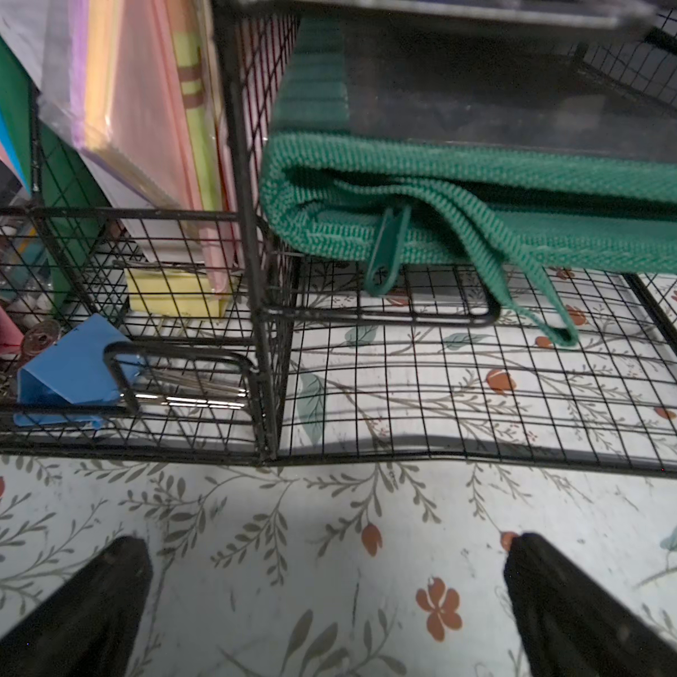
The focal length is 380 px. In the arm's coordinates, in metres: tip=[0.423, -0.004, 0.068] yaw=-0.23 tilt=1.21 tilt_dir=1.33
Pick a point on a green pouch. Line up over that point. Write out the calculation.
Green pouch: pixel (602, 176)
Spot straight below the gripper: (320, 599)
Offset right in the image ≈ 0.067 m
Offset up in the image ≈ 0.062 m
Image right, in the arm's axes = (cos(yaw), sin(yaw)) = (cos(-0.23), sin(-0.23)) = (0.974, -0.228)
Image up, in the arm's axes = (-sin(yaw), cos(yaw)) = (0.228, 0.974)
Move = offset right × image right + offset up × image up = 0.067 × (0.974, -0.228) + 0.062 × (0.228, 0.974) = (0.079, 0.045) m
Goal = tip + move = (0.423, -0.004) + (0.079, 0.045) = (0.502, 0.041) m
Distance to move = √(0.079² + 0.045²) = 0.091 m
Lined up already (within 0.02 m)? 0.091 ≥ 0.02, so no
